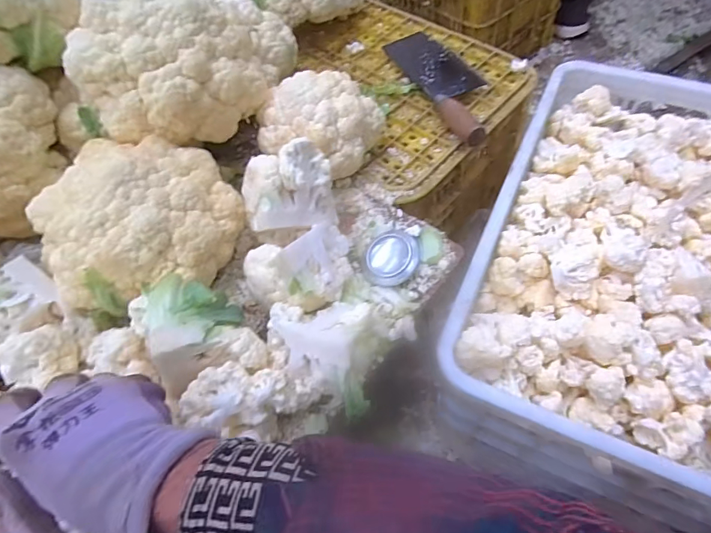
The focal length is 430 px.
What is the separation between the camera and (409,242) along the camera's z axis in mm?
451

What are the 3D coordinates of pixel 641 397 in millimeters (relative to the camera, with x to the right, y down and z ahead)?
(266, 121, 371)

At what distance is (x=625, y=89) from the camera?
1.975ft

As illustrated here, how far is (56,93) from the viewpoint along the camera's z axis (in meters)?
0.516

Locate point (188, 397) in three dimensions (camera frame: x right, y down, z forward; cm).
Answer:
(-13.2, 10.5, 35.3)

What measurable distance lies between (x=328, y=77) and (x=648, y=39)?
106.9 cm

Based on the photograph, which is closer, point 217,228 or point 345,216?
point 217,228

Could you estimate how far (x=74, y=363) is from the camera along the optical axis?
41.5cm

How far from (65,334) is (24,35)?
0.307m

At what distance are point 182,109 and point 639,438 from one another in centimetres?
53.5

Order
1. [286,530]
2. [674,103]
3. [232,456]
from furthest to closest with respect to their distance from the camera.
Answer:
1. [674,103]
2. [232,456]
3. [286,530]

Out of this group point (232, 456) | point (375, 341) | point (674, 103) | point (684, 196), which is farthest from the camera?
point (674, 103)

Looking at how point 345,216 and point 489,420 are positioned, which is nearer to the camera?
point 489,420

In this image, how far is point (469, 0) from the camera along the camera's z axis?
87.8 centimetres

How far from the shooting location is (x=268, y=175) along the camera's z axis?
1.380 feet

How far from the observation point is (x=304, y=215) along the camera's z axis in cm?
44.6

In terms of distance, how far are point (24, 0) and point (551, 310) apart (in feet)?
2.054

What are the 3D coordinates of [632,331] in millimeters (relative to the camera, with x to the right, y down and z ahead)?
(268, 63, 388)

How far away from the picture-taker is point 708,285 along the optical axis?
39.7cm

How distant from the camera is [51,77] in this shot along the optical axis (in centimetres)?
51.2

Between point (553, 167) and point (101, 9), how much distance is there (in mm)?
532

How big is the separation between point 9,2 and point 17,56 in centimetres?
5.1

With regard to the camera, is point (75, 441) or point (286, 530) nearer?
point (286, 530)
